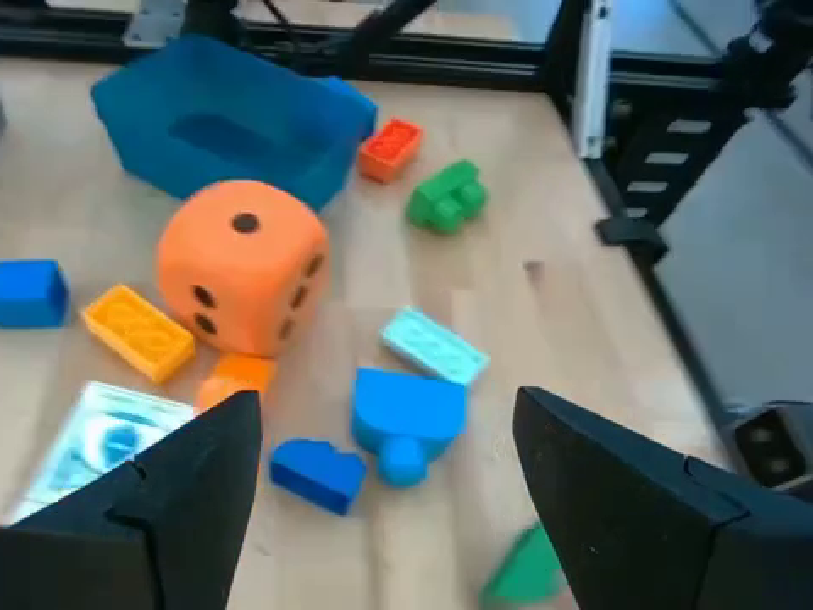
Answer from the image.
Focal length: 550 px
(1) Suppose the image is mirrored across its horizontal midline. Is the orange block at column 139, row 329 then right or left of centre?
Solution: left
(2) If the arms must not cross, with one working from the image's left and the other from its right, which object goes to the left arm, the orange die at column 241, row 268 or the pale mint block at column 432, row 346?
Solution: the orange die
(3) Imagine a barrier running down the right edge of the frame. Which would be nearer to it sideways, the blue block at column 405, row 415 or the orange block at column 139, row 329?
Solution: the blue block
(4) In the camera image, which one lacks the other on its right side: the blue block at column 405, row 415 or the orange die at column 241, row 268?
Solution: the blue block
